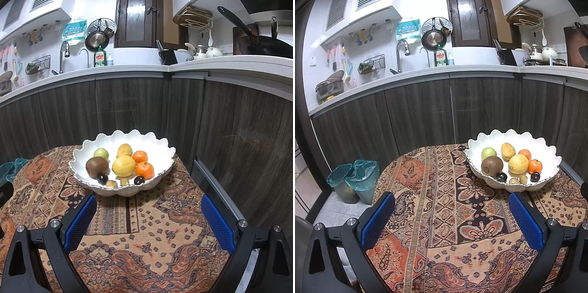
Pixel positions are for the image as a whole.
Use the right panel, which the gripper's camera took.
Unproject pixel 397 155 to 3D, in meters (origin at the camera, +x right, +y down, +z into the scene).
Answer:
(-0.310, 0.059, 0.952)

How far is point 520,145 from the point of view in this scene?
428mm

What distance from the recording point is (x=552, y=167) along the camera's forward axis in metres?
0.28

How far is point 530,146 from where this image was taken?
403 millimetres

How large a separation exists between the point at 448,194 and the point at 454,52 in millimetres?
1244

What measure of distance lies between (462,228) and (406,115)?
729mm

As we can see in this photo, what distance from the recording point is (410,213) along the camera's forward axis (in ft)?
0.93

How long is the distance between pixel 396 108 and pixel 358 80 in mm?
899

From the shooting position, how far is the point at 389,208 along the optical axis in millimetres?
95

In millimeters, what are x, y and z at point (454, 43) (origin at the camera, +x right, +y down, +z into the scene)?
(105, -997, 1071)

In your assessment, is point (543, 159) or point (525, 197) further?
point (543, 159)

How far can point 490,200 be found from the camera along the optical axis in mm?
292

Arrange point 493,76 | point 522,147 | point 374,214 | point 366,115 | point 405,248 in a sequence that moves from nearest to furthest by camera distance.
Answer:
point 374,214 < point 405,248 < point 522,147 < point 493,76 < point 366,115

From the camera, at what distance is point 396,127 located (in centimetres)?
85.5

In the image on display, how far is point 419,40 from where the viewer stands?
3.318 ft

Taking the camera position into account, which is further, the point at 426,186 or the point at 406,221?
the point at 426,186

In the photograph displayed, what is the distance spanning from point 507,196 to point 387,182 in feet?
1.10
